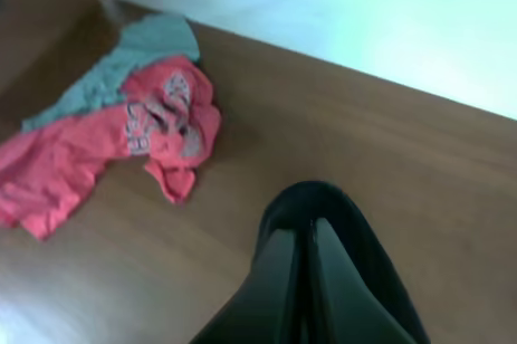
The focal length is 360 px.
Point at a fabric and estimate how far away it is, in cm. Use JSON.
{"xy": [155, 38], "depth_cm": 86.2}
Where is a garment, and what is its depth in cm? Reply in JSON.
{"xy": [27, 187], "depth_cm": 65.3}
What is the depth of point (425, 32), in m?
0.599
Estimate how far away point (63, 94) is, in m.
0.815
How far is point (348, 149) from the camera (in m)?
0.667
